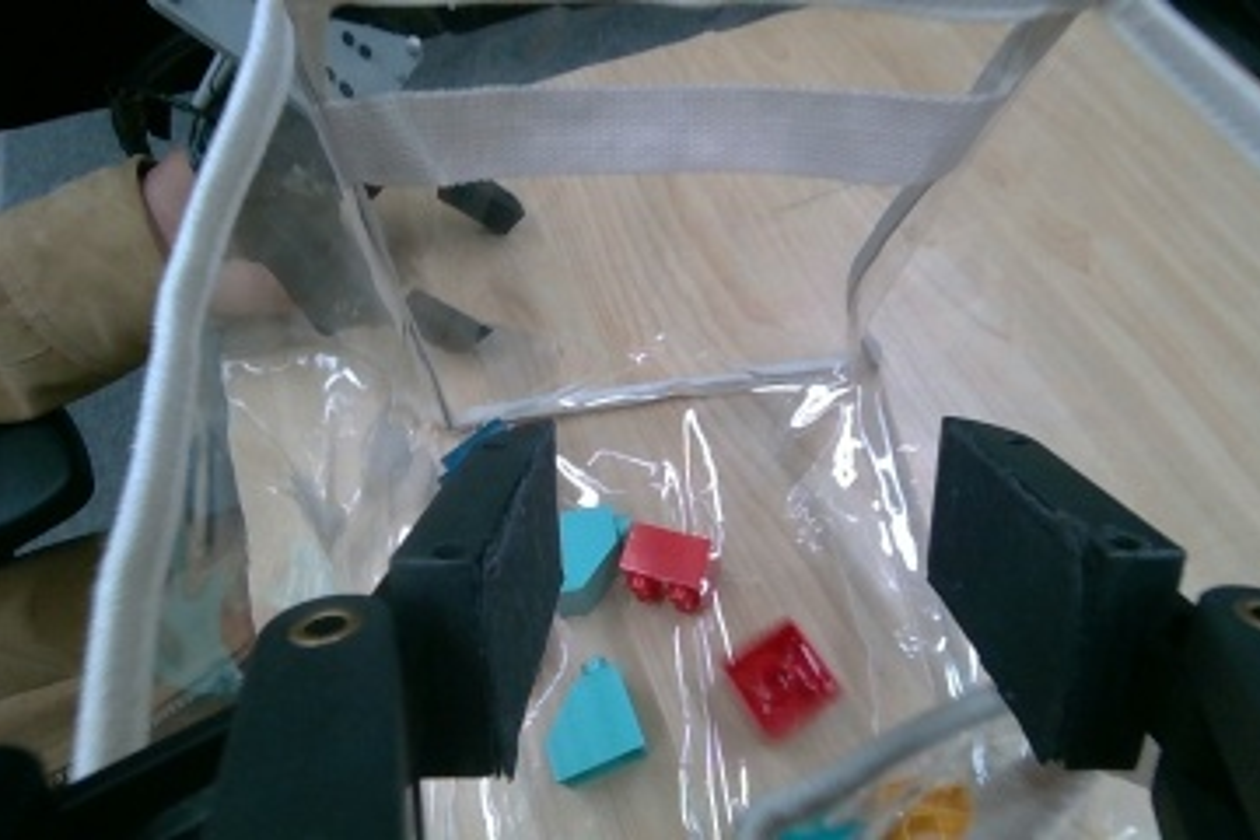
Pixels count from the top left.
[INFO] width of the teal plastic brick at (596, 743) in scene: 3 centimeters
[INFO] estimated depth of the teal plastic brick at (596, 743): 25 centimeters
